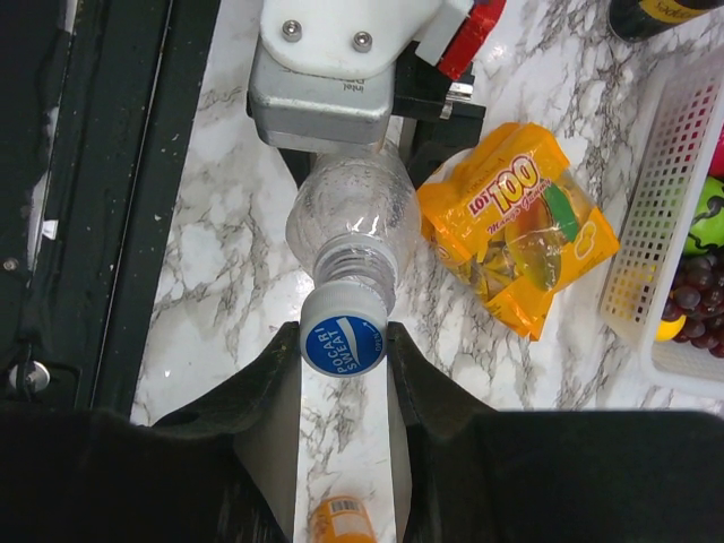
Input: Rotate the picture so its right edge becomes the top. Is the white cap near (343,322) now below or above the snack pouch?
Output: below
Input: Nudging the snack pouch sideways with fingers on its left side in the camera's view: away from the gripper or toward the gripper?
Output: away from the gripper
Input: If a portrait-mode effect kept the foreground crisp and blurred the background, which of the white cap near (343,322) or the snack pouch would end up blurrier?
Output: the snack pouch
